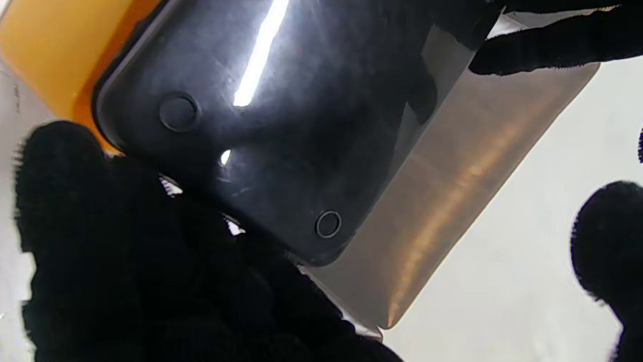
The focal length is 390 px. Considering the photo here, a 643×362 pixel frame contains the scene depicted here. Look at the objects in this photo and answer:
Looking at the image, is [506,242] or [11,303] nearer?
[11,303]

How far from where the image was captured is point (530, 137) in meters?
0.446

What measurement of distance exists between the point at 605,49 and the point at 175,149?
0.652 feet

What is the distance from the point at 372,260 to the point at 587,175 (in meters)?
0.240

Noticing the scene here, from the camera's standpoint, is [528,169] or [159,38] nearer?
[159,38]

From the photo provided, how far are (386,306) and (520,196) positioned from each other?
0.620 feet

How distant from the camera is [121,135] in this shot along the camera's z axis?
0.085 metres

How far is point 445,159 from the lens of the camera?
46.8 centimetres

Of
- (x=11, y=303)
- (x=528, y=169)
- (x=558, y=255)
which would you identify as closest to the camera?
(x=11, y=303)

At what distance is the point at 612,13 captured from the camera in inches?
7.33

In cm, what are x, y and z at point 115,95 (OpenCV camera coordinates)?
(-4.5, -1.8, 8.3)

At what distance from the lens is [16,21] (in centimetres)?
14.8

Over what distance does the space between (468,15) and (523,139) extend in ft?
1.067

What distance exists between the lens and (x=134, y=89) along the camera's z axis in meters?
0.084

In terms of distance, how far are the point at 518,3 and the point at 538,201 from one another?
287 mm

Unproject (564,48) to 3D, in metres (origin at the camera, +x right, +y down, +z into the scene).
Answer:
(0.115, -0.063, 0.195)

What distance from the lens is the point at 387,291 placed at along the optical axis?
451mm

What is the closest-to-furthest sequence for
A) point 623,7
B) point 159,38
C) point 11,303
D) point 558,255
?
point 159,38 → point 623,7 → point 11,303 → point 558,255

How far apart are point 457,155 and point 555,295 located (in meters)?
0.175

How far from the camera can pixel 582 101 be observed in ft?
1.448

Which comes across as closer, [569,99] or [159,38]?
[159,38]

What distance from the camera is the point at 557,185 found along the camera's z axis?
42.7cm

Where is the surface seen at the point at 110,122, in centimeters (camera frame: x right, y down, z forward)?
(-4.6, -1.3, 8.4)
